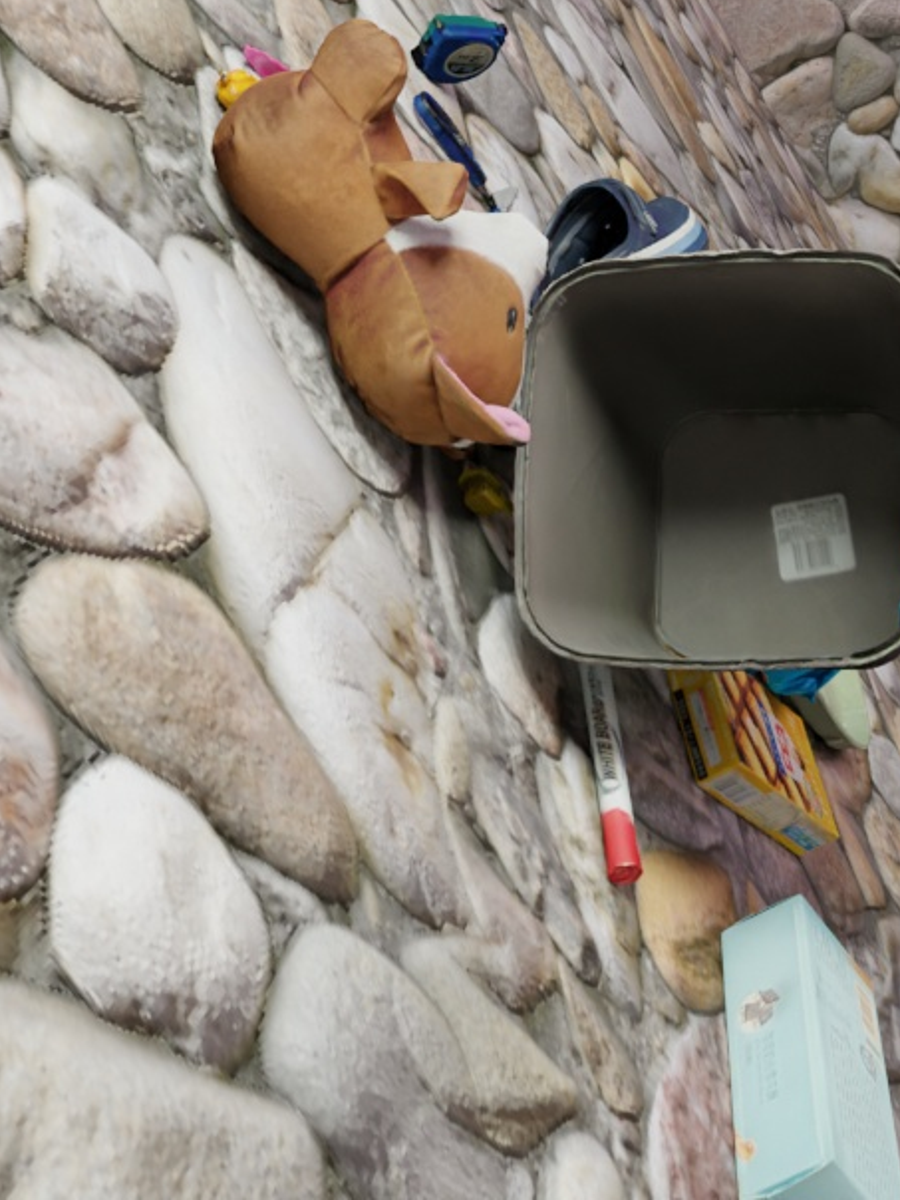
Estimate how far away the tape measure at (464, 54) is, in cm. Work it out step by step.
Opposite edges: (410, 51), (501, 51)
Real size across the line of sight ≈ 6.1 cm
Apparent size = 501 − 410 = 91 px
Focal length ≈ 1820 px
Depth = focal length × real size / apparent size = 1820 × 6.1 / 91 = 122.0 cm
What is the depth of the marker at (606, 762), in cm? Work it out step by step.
Opposite edges: (596, 664), (626, 886)
Real size across the line of sight ≈ 11.0 cm
Apparent size = √((626 − 596)² + (886 − 664)²) = 224 px
Depth = focal length × real size / apparent size = 1820 × 11.0 / 224 = 89.4 cm
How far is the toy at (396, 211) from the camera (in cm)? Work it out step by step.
Opposite edges: (276, 72), (529, 441)
Real size across the line of sight ≈ 20.6 cm
Apparent size = √((529 − 276)² + (441 − 72)²) = 447 px
Depth = focal length × real size / apparent size = 1820 × 20.6 / 447 = 83.9 cm
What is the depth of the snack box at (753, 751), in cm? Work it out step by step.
Opposite edges: (734, 671), (798, 855)
Real size across the line of sight ≈ 11.6 cm
Apparent size = √((798 − 734)² + (855 − 671)²) = 195 px
Depth = focal length × real size / apparent size = 1820 × 11.6 / 195 = 108.3 cm
